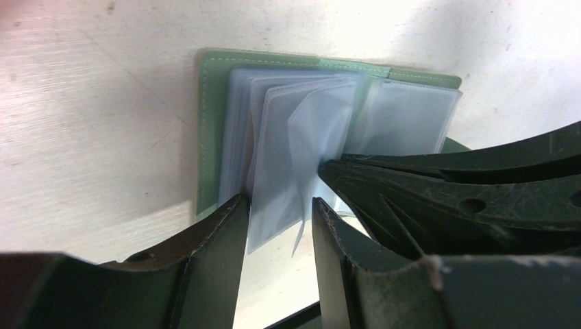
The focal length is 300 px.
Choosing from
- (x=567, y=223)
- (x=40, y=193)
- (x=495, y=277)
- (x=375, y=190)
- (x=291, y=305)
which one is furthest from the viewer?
(x=291, y=305)

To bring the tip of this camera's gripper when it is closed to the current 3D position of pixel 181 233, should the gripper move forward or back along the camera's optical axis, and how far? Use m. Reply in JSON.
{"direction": "back", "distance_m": 0.055}

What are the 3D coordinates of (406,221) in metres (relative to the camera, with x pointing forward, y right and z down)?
(0.146, 0.058, 0.026)

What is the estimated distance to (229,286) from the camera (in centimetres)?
10.8

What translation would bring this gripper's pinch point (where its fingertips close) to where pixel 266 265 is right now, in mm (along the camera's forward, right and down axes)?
(68, -11, 55)

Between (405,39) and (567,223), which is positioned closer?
(567,223)

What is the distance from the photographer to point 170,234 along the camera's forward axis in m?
0.16

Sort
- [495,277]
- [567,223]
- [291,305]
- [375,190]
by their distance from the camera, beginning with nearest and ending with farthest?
[495,277], [567,223], [375,190], [291,305]

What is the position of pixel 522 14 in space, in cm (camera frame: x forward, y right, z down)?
(19.8, 15.8, -10.4)

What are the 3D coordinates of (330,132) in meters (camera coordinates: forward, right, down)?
(0.164, 0.023, -0.020)

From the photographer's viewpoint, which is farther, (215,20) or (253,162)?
(253,162)

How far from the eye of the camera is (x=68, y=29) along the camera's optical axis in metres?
0.09

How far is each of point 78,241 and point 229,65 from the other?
0.11 m

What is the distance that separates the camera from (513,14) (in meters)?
0.19

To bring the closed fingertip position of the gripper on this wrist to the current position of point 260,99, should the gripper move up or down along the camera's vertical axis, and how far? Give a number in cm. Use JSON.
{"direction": "up", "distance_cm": 4.7}

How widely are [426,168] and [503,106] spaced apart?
0.554 ft

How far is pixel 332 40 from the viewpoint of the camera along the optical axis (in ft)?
0.46

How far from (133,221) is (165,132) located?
0.05 metres

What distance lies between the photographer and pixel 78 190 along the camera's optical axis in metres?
0.12

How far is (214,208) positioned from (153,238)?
0.114ft

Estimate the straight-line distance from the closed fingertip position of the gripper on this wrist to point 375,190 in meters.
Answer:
0.05

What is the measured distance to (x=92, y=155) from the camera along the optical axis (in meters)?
0.12

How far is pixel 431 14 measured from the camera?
0.528 feet

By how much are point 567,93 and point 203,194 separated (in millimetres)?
373

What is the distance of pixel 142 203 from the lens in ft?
0.46
